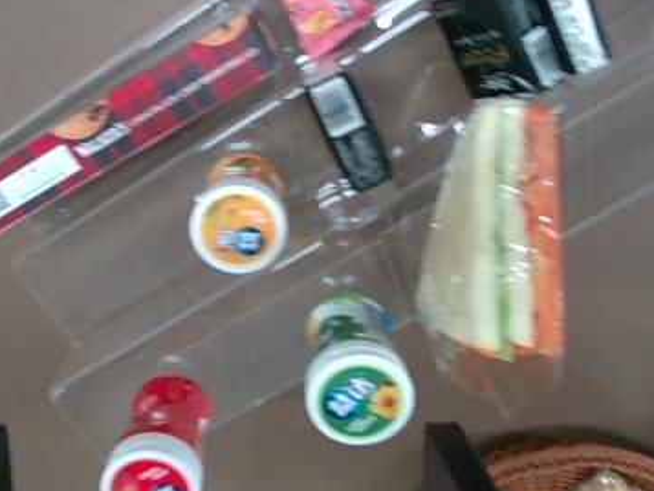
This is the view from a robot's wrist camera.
Query: I want to know how far point column 455, row 392 is from the camera. [inches] Roughly is fine.
Result: 25 inches
Query: Checking: how far is point column 473, row 213 from my camera right now? [inches] Roughly is fine.
Result: 15 inches
Query: I want to know how far point column 312, row 202 is from the camera. [inches] Roughly is fine.
Result: 21 inches
Query: How far back from the lens is point column 253, row 160? [inches] Roughly is fine.
Result: 18 inches
